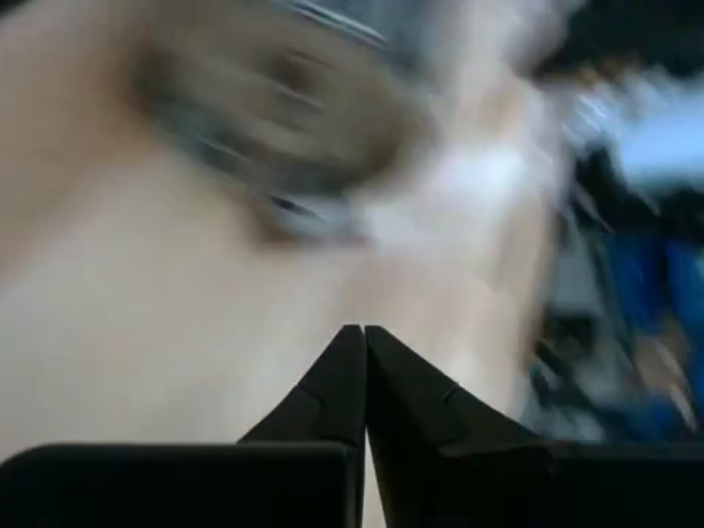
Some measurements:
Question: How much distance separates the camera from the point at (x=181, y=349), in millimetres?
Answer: The camera is 138 millimetres from the point at (x=181, y=349).

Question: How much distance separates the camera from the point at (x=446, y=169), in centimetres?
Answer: The depth is 30.2 centimetres.

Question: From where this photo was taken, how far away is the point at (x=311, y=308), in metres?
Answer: Looks like 0.186 metres.

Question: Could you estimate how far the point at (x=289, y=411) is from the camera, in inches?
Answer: Looks like 2.6 inches.

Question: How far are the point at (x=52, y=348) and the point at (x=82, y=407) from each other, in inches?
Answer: The distance is about 0.7 inches.

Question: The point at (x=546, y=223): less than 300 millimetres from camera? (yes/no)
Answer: No.

